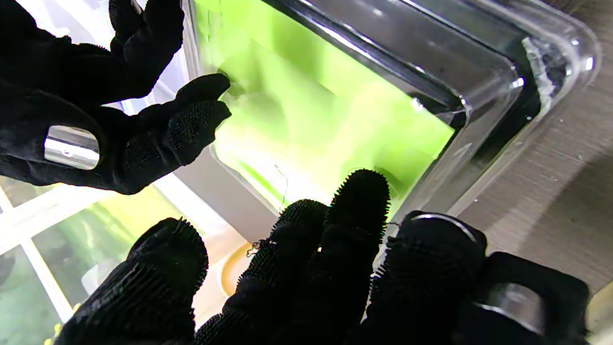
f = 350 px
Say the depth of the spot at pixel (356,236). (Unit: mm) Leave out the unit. 129
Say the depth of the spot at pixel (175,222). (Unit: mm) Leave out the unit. 121
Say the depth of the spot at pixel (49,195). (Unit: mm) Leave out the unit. 481
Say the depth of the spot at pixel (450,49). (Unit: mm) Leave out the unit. 96
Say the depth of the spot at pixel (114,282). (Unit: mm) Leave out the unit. 96
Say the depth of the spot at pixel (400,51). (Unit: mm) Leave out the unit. 99
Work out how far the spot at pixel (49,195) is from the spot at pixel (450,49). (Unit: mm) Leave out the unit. 564
